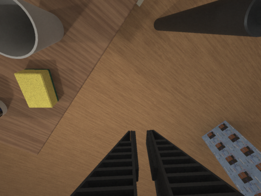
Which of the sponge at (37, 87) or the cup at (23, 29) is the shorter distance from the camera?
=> The cup is closer to the camera.
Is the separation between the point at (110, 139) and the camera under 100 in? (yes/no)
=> Yes
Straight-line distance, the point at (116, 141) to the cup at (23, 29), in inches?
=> It's about 65 in.
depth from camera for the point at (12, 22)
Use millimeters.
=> About 205 mm from the camera.
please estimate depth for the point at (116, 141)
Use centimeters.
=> 170 cm.
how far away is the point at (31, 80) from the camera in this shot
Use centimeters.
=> About 28 cm from the camera.
